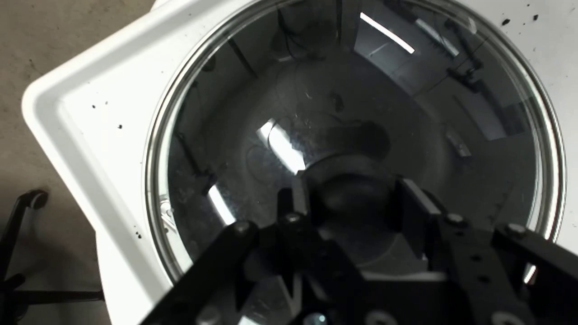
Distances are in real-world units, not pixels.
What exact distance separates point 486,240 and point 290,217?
0.234 ft

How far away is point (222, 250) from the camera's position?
105 mm

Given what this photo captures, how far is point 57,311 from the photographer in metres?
1.32

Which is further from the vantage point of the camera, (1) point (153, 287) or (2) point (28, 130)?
(2) point (28, 130)

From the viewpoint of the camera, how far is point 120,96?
0.34 m

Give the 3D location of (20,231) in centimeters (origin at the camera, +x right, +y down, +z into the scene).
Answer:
(-101.5, 25.7, 125.2)

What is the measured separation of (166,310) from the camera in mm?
82

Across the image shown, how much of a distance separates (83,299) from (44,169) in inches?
19.49

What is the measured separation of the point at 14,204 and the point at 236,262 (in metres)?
1.52

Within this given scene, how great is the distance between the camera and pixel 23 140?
3.876 ft

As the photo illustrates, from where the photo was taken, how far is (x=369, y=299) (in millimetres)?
78

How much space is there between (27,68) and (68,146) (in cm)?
106.5

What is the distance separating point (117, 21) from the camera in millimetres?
1077

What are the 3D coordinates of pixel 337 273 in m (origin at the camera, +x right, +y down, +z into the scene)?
(0.013, 0.030, 0.090)

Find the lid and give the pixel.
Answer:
(433, 117)

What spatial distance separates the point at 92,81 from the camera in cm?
34.2

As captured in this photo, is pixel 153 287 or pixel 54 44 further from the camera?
pixel 54 44

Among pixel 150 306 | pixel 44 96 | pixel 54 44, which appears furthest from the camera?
pixel 54 44
